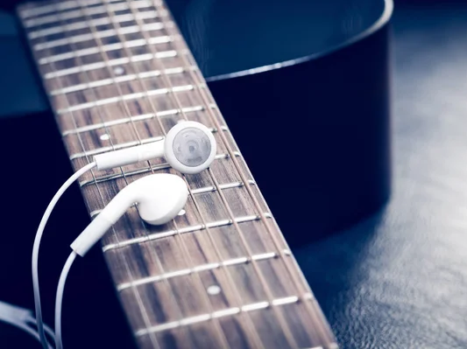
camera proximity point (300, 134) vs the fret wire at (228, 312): fret wire at (228, 312)
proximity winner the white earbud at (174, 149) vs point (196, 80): white earbud at (174, 149)
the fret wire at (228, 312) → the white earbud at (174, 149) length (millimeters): 58
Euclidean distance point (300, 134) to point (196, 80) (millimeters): 53
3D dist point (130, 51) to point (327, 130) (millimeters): 84
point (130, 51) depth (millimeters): 398
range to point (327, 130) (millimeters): 405
